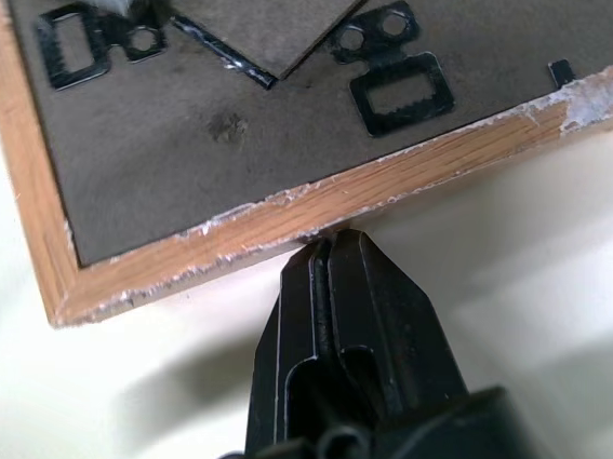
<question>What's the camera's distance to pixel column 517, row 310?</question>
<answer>Pixel column 517, row 310 sits about 106 mm away.</answer>
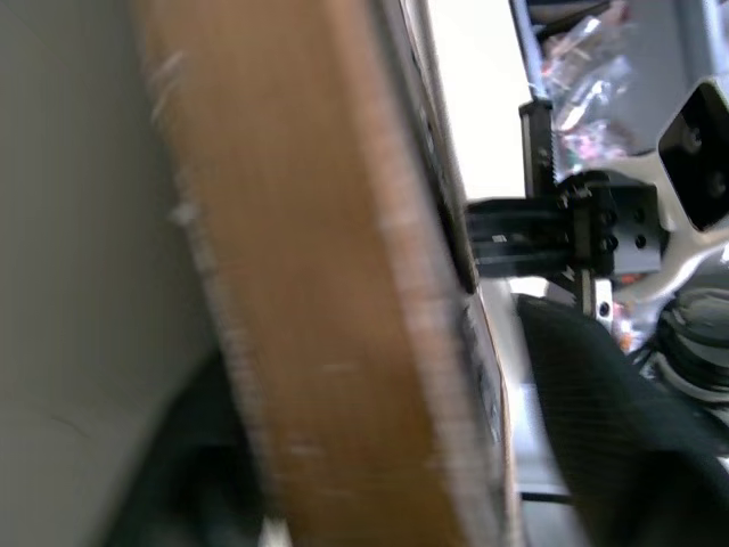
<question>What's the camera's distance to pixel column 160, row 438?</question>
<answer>Pixel column 160, row 438 sits about 63 mm away.</answer>
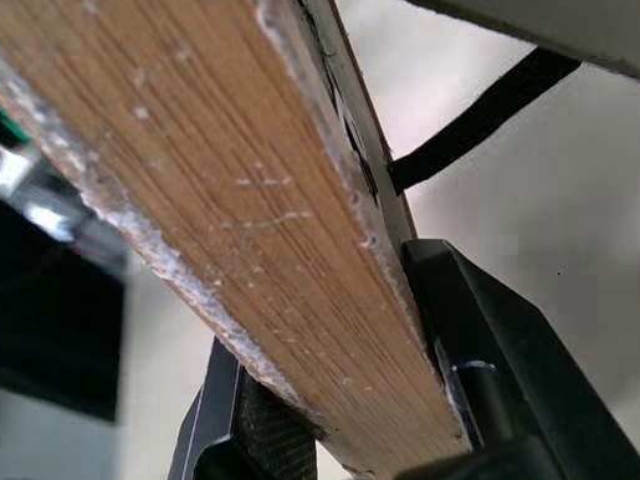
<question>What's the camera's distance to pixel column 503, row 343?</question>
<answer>Pixel column 503, row 343 sits about 62 mm away.</answer>
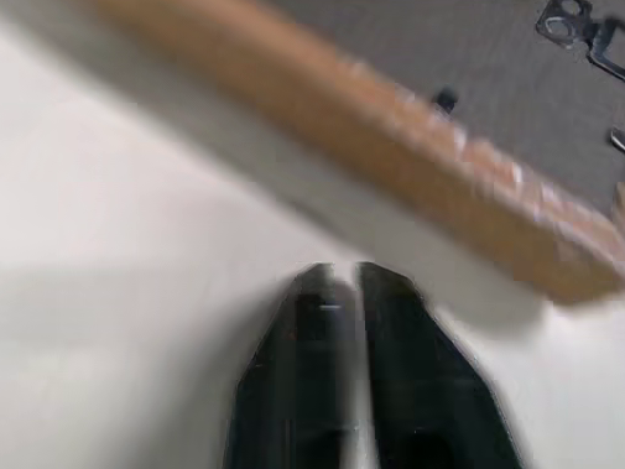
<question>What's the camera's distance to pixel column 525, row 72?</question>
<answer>Pixel column 525, row 72 sits about 118 mm away.</answer>
